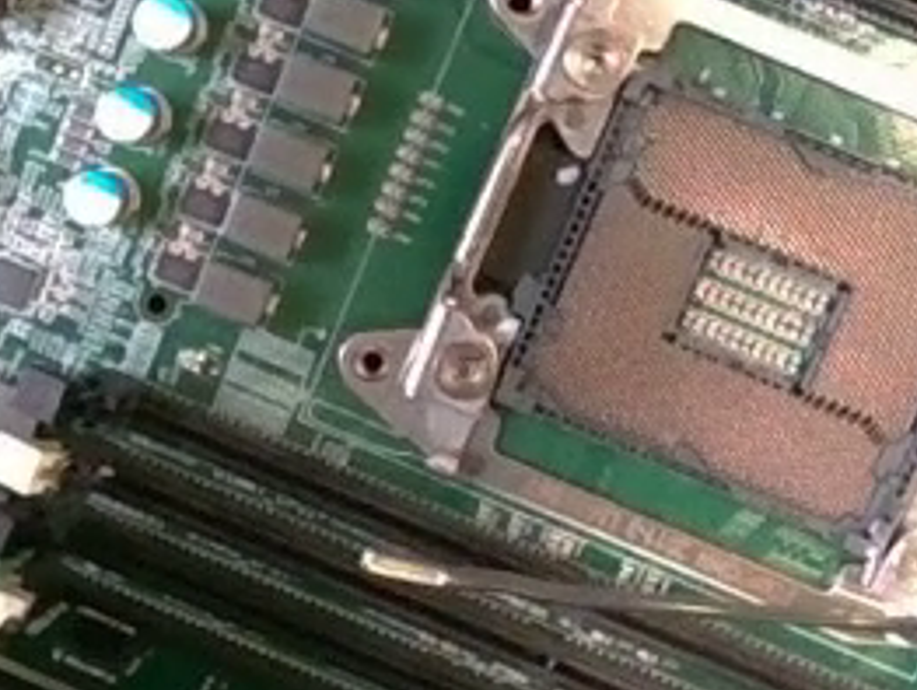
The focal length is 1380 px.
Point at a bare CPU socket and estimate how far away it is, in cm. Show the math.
Position in the image: (754, 302)
Opposite edges: (694, 473), (826, 145)
Apparent span = sqrt((826 - 694)^2 + (473 - 145)^2) = 354 px
True span ≈ 5.0 cm
Distance = focal length * true span / apparent span = 1380 * 5.0 / 354 = 19.5 cm
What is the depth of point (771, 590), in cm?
20.0
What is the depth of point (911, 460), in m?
0.194
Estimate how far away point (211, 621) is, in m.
0.204
